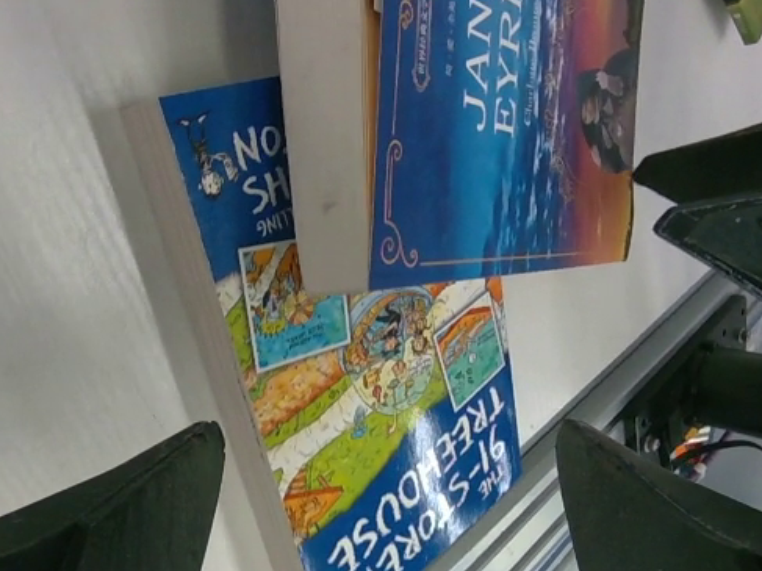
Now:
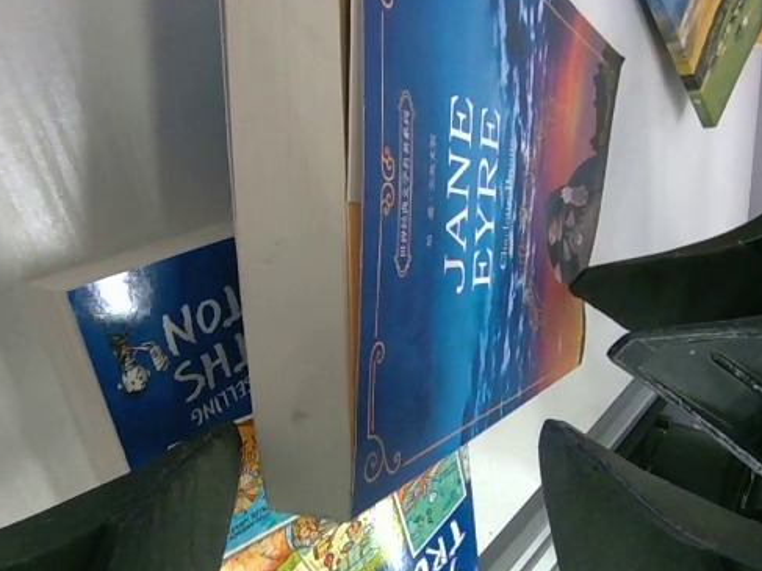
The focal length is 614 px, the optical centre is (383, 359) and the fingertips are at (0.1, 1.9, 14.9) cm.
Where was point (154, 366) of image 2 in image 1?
[226, 175]
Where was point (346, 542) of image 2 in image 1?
[392, 378]
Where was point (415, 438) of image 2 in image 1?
[432, 245]
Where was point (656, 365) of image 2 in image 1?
[701, 235]
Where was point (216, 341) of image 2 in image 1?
[277, 164]
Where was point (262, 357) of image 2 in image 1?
[298, 155]
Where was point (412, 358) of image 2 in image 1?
[430, 171]
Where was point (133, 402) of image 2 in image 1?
[211, 204]
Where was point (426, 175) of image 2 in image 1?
[446, 9]
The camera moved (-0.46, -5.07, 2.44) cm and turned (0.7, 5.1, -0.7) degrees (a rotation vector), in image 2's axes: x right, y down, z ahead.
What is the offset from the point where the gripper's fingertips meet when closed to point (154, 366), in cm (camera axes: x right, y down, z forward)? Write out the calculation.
Match in image 1: (226, 175)
Lens distortion: small
With the camera's turn undone = (226, 175) rotated by (-0.7, -5.1, 0.7) degrees = (169, 176)
Parallax in y = 176 − 366 = -190 px
Pixels from centre = 176 − 359 = -183 px
Depth = (focal length × move down − pixels from centre × move ahead) / parallax = (614 × (-5.07) − (-183) × 2.44) / (-190) = (-3112.98 − (-446.52)) / (-190) = -2666.46 / (-190) = 14.0 cm
Right of the camera = (x − centre x) × depth / focal length = (154 − 383) × 14.0 / 614 = -5.2 cm
Down from the camera = (y − centre y) × depth / focal length = (366 − 359) × 14.0 / 614 = 0.2 cm
From the fingertips = (right, down, depth) − fingertips = (-5.2, 0.2, 14.0) − (0.1, 1.9, 14.9) = (-5.3, -1.7, -0.9) cm
Is that point where the fingertips would close? no
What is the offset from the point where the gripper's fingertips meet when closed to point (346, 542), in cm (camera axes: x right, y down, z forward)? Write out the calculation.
Match in image 1: (392, 378)
Lens distortion: small
With the camera's turn undone = (392, 378) rotated by (-0.7, -5.1, 0.7) degrees = (337, 385)
Parallax in y = 385 − 542 = -157 px
Pixels from centre = 385 − 359 = 26 px
Depth = (focal length × move down − pixels from centre × move ahead) / parallax = (614 × (-5.07) − 26 × 2.44) / (-157) = (-3112.98 − 63.44) / (-157) = -3176.42 / (-157) = 20.2 cm
Right of the camera = (x − centre x) × depth / focal length = (346 − 383) × 20.2 / 614 = -1.2 cm
Down from the camera = (y − centre y) × depth / focal length = (542 − 359) × 20.2 / 614 = 6.0 cm
From the fingertips = (right, down, depth) − fingertips = (-1.2, 6.0, 20.2) − (0.1, 1.9, 14.9) = (-1.3, 4.1, 5.3) cm
Is that point where the fingertips would close? no
